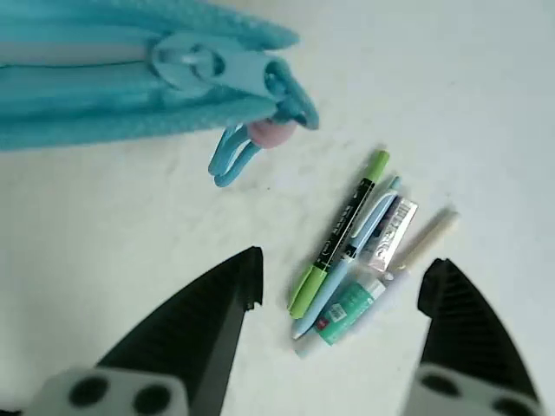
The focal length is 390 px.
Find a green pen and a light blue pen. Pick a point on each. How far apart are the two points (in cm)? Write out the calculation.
Green pen: pixel (313, 277), depth: about 28.6 cm
Light blue pen: pixel (368, 224), depth: about 29.6 cm
Difference in the image plane: about 5.7 cm
Depth difference = 29.6 - 28.6 = 1.0 cm
Distance = sqrt(difference in the image plane^2 + depth difference^2) = sqrt(5.7^2 + 1.0^2) = 5.8 cm
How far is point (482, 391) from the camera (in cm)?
7.3
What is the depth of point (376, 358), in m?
0.31
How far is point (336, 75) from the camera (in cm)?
28.6
